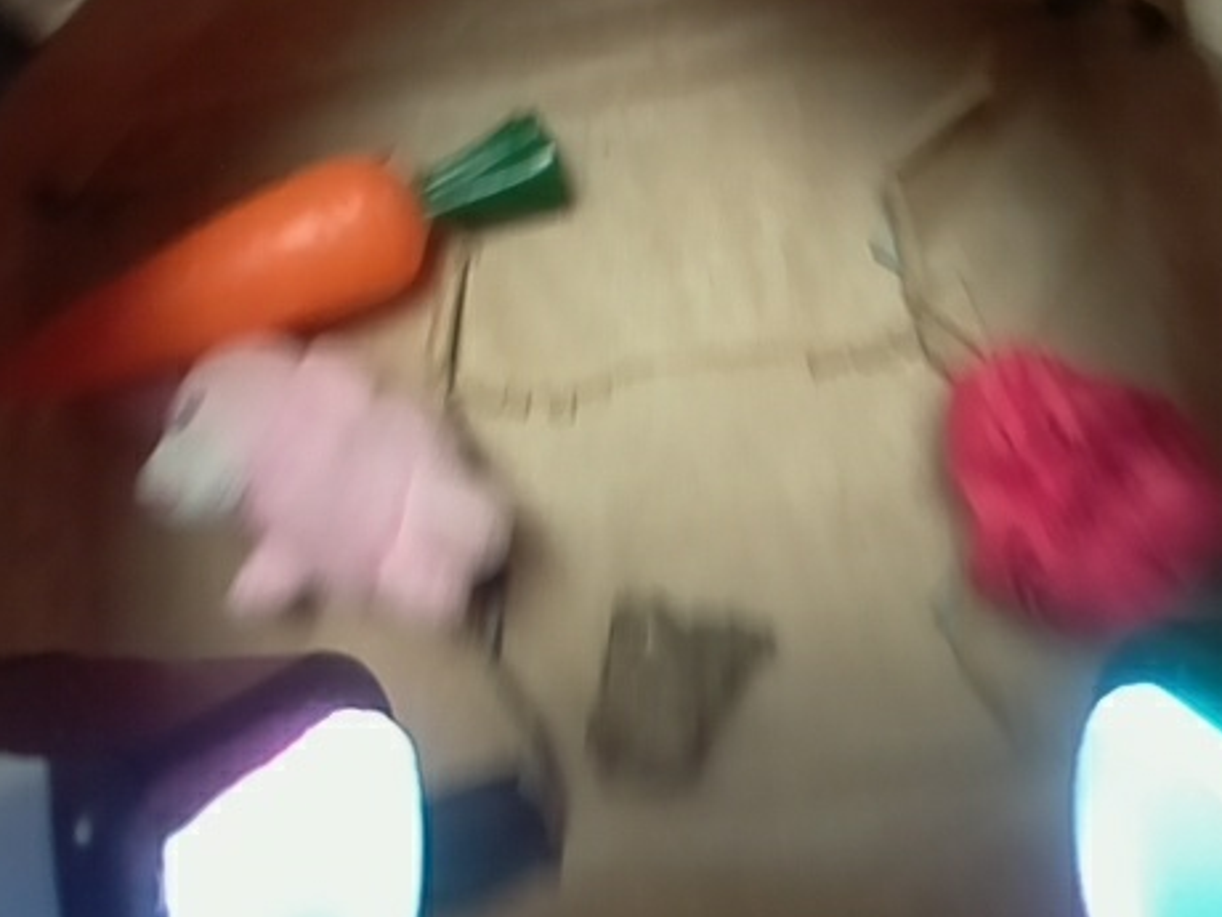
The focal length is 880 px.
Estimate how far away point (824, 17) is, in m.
0.20
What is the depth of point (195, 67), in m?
0.19
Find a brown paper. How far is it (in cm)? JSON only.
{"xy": [702, 285], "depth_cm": 19.4}
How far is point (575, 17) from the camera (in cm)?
19.8
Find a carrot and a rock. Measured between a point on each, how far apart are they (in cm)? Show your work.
Carrot: at (259, 269), depth ~ 17.8 cm
Rock: at (673, 684), depth ~ 17.2 cm
Offset across the image ~ 11.9 cm
Depth offset = 17.8 - 17.2 = 0.6 cm
Total distance = sqrt(offset across the image**2 + depth offset**2) = sqrt(11.9**2 + 0.6**2) = 11.9 cm
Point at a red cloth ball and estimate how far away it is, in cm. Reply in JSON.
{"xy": [1085, 485], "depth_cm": 14.5}
